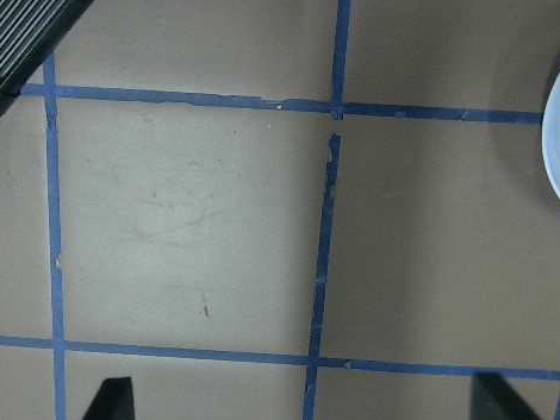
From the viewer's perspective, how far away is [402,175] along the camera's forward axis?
1.560ft

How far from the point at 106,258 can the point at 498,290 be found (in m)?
0.353

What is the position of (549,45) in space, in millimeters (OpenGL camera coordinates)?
(215, 132, -446)

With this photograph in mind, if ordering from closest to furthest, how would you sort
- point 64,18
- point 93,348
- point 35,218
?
1. point 64,18
2. point 35,218
3. point 93,348

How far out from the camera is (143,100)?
1.482 ft

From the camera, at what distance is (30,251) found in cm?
48.9

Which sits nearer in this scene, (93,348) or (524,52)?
(524,52)

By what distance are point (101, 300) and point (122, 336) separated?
0.040 m

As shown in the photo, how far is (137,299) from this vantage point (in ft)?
1.657

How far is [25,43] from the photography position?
0.423m

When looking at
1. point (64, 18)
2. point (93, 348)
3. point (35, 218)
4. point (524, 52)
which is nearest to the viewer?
point (64, 18)

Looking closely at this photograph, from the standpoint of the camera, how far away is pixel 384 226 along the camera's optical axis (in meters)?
0.488

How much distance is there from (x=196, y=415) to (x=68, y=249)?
8.02 inches

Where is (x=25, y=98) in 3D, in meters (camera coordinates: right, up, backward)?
(-0.212, 0.093, -0.448)

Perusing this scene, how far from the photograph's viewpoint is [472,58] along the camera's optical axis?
0.448 metres

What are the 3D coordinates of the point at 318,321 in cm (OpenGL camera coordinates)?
(3.5, -10.3, -51.4)

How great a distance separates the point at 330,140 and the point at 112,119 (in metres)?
0.184

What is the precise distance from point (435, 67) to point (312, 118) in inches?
4.19

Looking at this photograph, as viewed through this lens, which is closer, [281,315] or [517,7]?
[517,7]

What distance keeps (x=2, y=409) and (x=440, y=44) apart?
0.526 m

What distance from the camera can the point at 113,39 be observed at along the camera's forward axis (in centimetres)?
43.7

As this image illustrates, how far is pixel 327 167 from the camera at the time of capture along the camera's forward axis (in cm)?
47.2

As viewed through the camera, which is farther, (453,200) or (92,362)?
(92,362)
